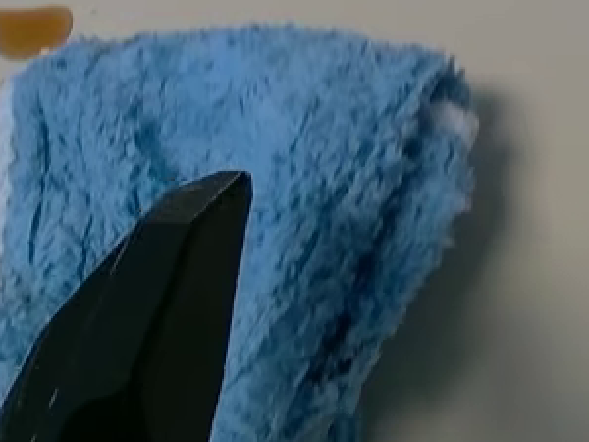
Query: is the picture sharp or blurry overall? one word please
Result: blurry
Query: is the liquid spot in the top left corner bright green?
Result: no, it's an amber-brown color.
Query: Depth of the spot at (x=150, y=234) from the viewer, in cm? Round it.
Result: 10 cm
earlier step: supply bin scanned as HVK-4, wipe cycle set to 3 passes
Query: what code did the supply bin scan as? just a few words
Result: it was HVK-4
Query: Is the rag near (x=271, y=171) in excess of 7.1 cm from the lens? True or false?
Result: True
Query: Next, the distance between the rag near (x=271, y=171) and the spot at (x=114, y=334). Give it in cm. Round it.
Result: 7 cm
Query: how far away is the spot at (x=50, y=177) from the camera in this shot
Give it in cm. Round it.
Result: 18 cm
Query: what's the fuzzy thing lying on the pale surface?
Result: a blue cloth
